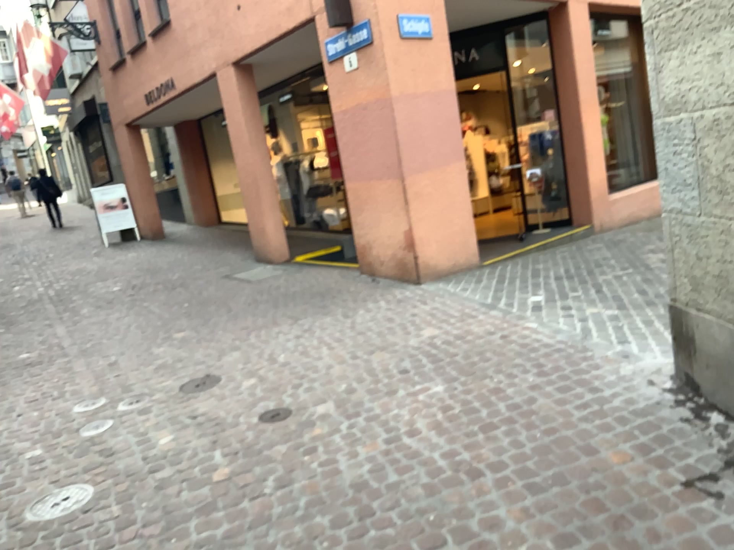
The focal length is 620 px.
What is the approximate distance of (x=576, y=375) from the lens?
3398mm

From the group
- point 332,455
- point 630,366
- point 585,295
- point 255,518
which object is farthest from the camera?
point 585,295

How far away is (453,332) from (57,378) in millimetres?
3118

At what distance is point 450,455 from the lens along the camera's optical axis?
2.81 m

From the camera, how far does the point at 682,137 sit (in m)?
2.65

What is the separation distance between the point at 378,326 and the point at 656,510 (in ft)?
9.39

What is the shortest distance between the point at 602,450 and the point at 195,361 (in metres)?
3.16

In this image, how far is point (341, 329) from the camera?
497 cm

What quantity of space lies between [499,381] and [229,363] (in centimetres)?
206

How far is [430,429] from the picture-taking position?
308 centimetres

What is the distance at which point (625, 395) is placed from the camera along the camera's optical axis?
121 inches

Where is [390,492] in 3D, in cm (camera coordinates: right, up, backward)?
(12, -92, -259)

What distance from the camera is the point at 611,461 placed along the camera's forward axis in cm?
253

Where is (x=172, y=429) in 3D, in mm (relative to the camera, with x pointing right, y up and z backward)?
(-1106, -907, -3613)

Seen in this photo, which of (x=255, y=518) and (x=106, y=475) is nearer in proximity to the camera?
(x=255, y=518)

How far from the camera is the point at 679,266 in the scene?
286 cm

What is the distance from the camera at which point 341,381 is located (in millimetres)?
3912

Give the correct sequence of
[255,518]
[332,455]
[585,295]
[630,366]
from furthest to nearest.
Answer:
[585,295], [630,366], [332,455], [255,518]

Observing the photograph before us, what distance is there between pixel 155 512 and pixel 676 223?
2.70 metres

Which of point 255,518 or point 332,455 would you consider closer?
point 255,518

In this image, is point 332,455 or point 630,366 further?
point 630,366

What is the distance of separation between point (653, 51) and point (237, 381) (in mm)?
3115

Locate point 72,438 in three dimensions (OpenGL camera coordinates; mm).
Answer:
(-1738, -982, -3707)
